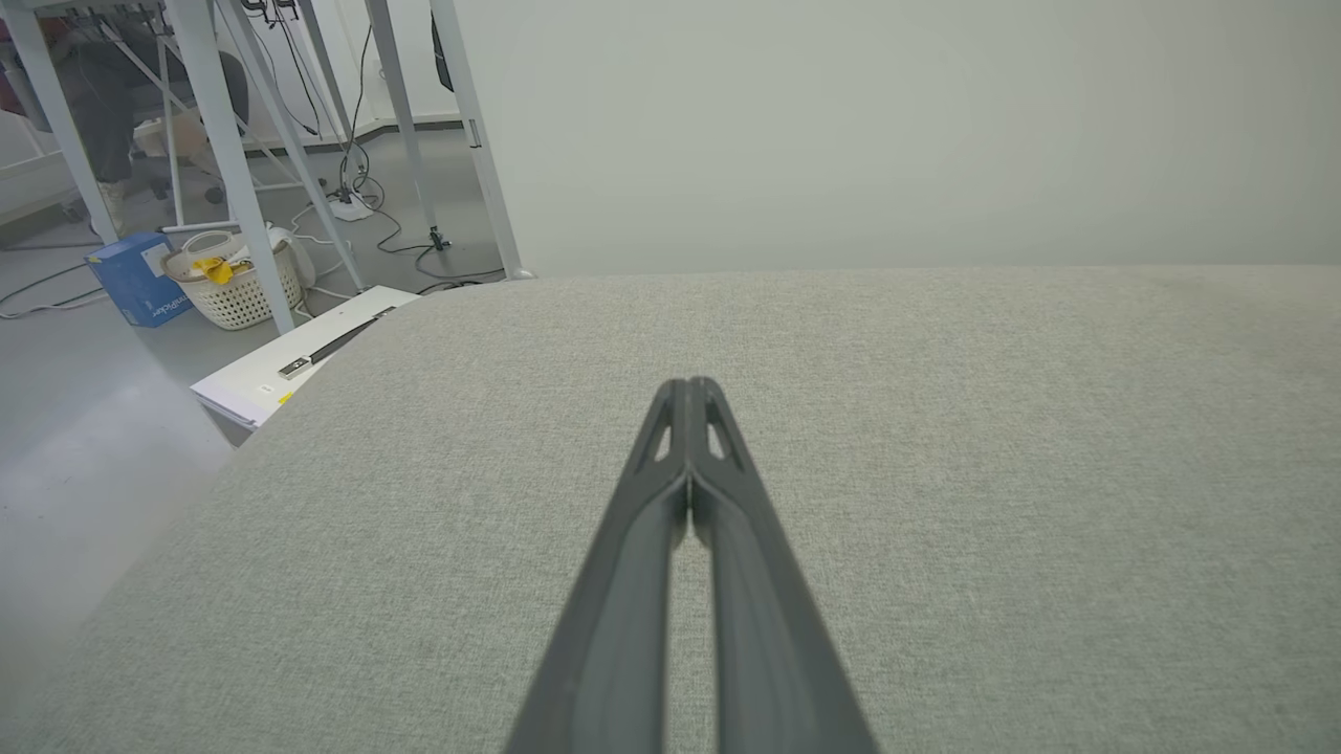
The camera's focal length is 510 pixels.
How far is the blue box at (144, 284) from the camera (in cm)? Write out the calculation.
Actual size ~ 19.2 cm
Edge pixels: (121, 239), (163, 321)
Size in pixels = sqrt((163 - 121)**2 + (321 - 239)**2) = 92 px
Depth = focal length * actual size / size in pixels = 510 * 19.2 / 92 = 106.4 cm
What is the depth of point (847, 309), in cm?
36.1
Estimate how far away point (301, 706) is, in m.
0.183
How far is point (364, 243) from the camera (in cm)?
142.1
